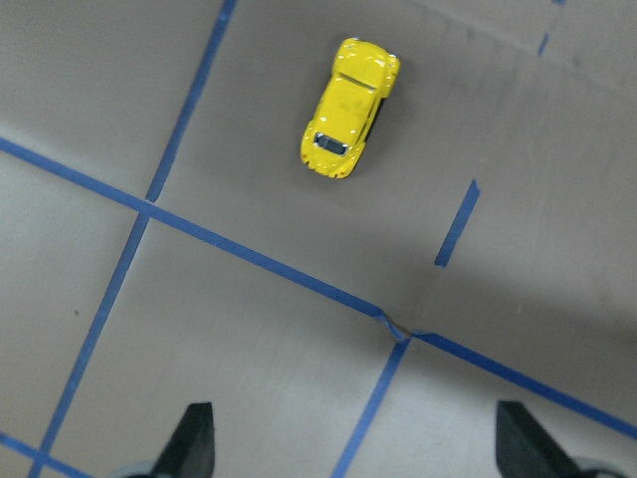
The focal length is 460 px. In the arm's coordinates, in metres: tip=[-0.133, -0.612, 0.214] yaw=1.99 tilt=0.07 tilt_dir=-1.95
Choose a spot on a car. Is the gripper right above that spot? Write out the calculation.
Car: pixel (361, 82)
Where the gripper would land: (349, 294)
Offset right in the image: about 0.010 m
Offset up in the image: about 0.169 m
Image right, in the arm's axes = (cos(yaw), sin(yaw)) = (cos(1.99), sin(1.99)) = (-0.407, 0.913)
Image up, in the arm's axes = (-sin(yaw), cos(yaw)) = (-0.913, -0.407)
Move = offset right * image right + offset up * image up = 0.010 * (-0.407, 0.913) + 0.169 * (-0.913, -0.407) = (-0.158, -0.060) m
Goal = tip + move = (-0.133, -0.612) + (-0.158, -0.060) = (-0.291, -0.672) m
Distance to move = sqrt((-0.158)^2 + (-0.060)^2) = 0.169 m
Lined up (within 0.02 m)? 0.169 >= 0.02, so no
